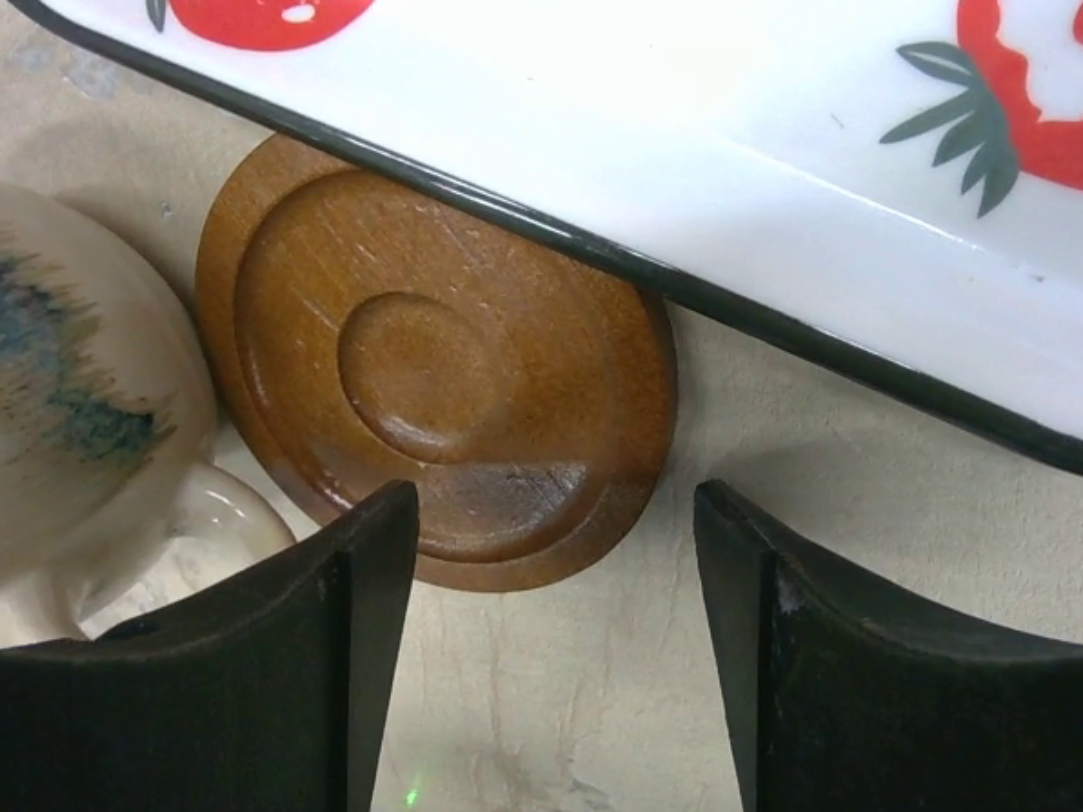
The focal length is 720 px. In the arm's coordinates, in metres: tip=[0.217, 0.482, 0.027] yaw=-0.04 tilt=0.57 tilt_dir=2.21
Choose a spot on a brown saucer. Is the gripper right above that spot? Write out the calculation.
Brown saucer: at (395, 338)
Spot straight below the gripper: (564, 487)
Gap right in the picture ≈ -0.039 m
Gap up in the picture ≈ 0.028 m
Picture right, in the arm's axes = (cos(yaw), sin(yaw)) = (cos(-0.04), sin(-0.04)) = (0.999, -0.040)
Picture up, in the arm's axes = (-sin(yaw), cos(yaw)) = (0.040, 0.999)
Move = gap right * picture right + gap up * picture up = -0.039 * (0.999, -0.040) + 0.028 * (0.040, 0.999) = (-0.038, 0.030) m
Goal = tip + move = (0.217, 0.482) + (-0.038, 0.030) = (0.179, 0.512) m
Length of the move = sqrt((-0.038)^2 + 0.030^2) = 0.048 m
Lined up (within 0.02 m)? 0.048 >= 0.02, so no
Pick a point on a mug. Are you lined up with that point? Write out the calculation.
Mug: at (91, 395)
Spot straight below the gripper: (564, 487)
Gap right in the picture ≈ -0.076 m
Gap up in the picture ≈ 0.027 m
Picture right, in the arm's axes = (cos(yaw), sin(yaw)) = (cos(-0.04), sin(-0.04)) = (0.999, -0.040)
Picture up, in the arm's axes = (-sin(yaw), cos(yaw)) = (0.040, 0.999)
Move = gap right * picture right + gap up * picture up = -0.076 * (0.999, -0.040) + 0.027 * (0.040, 0.999) = (-0.075, 0.030) m
Goal = tip + move = (0.217, 0.482) + (-0.075, 0.030) = (0.142, 0.512) m
Length of the move = sqrt((-0.075)^2 + 0.030^2) = 0.081 m
Lined up (within 0.02 m)? 0.081 >= 0.02, so no
